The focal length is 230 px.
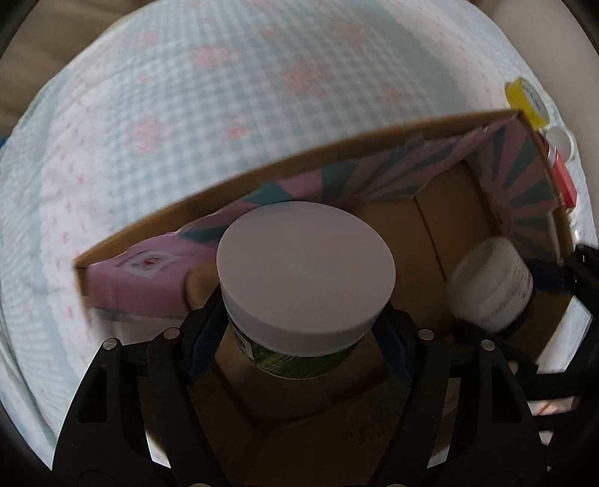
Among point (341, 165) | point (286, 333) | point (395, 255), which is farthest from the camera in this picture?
point (395, 255)

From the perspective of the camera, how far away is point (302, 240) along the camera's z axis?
84mm

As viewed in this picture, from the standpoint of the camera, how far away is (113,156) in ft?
0.600

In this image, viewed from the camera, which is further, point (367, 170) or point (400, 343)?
point (367, 170)

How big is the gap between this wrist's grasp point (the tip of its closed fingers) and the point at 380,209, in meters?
0.100

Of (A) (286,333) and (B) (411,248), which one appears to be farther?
(B) (411,248)

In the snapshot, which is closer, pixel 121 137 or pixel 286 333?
pixel 286 333

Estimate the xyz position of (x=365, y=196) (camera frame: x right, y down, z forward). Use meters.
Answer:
(0.045, -0.025, 0.150)

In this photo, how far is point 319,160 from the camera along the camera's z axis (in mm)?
92

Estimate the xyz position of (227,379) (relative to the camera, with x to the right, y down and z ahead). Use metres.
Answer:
(-0.060, 0.123, 0.160)

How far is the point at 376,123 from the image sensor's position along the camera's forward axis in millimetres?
193

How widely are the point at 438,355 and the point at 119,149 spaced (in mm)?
305

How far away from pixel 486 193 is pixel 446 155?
0.113m

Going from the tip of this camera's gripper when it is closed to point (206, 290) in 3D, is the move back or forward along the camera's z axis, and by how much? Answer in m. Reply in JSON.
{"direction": "forward", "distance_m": 0.036}

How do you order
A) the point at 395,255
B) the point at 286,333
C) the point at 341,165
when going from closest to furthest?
the point at 286,333, the point at 341,165, the point at 395,255

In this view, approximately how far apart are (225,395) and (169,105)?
0.284 m

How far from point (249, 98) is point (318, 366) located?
223 mm

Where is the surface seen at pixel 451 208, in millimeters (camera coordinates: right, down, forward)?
(144, -24, 183)

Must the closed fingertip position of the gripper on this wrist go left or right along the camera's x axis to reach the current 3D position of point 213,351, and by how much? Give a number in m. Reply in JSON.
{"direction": "left", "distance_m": 0.035}

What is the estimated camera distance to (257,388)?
0.160 m

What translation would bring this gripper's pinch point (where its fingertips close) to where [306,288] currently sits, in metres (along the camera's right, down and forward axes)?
(0.002, -0.017, -0.058)

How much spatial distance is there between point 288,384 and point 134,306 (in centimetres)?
13.3

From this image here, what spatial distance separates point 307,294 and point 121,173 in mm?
232

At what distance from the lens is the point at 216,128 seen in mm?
188

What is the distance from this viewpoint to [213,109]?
19.0cm

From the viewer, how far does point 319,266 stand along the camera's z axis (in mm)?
78

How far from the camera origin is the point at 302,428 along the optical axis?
13.8 centimetres
